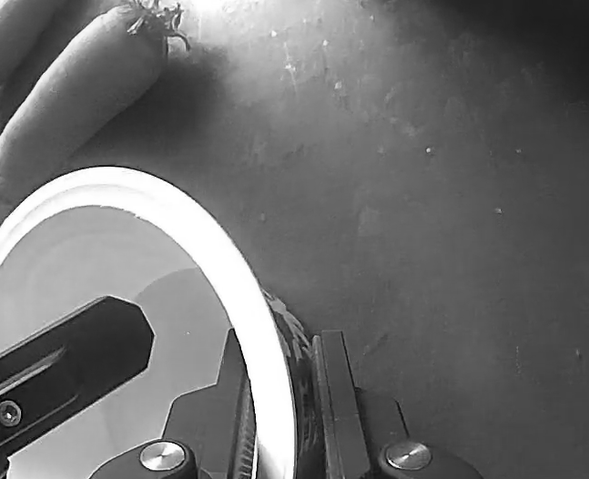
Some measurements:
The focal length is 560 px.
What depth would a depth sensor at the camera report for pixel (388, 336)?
approximately 0.140 m

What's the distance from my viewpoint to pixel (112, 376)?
approximately 0.118 m

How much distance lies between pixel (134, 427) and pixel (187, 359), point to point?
approximately 0.027 m

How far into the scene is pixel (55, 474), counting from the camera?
approximately 0.138 m

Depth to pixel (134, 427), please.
approximately 0.155 m

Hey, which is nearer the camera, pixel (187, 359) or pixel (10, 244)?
pixel (10, 244)

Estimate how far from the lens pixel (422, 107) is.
approximately 0.147 m

